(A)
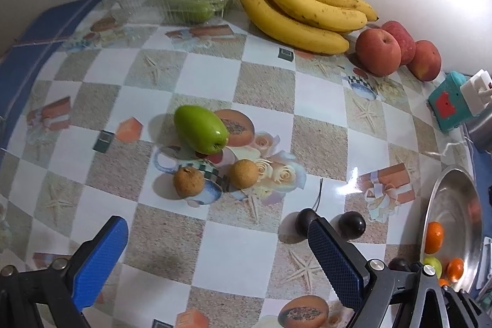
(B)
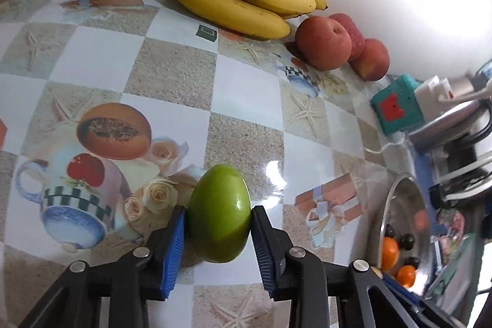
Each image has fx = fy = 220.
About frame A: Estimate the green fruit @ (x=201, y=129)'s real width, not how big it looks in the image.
0.037m
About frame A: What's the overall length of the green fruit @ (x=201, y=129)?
0.055m
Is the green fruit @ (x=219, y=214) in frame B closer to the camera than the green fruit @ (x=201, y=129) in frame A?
Yep
